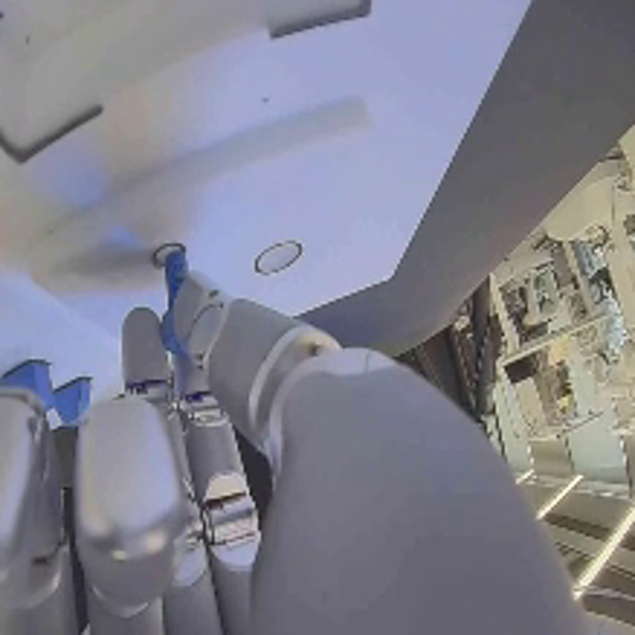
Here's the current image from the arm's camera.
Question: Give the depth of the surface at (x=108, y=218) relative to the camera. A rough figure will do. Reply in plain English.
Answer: In camera coordinates, the surface at (x=108, y=218) has a depth of 11 cm.

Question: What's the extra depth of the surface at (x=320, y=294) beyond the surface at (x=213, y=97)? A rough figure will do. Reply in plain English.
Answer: With the surface at (x=213, y=97) set to zero depth, the surface at (x=320, y=294) sits at 16 cm.

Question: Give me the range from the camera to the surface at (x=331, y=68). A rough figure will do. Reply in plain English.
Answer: The z-distance from the camera to the surface at (x=331, y=68) is 10 cm.

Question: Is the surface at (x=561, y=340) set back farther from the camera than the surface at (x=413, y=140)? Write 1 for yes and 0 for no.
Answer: 1

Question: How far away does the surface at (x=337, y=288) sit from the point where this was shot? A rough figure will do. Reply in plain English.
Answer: In camera coordinates, the surface at (x=337, y=288) has a depth of 26 cm.

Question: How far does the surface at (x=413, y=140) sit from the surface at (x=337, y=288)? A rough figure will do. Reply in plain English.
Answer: Taking depth into account, the surface at (x=337, y=288) and the surface at (x=413, y=140) are 12 cm apart.

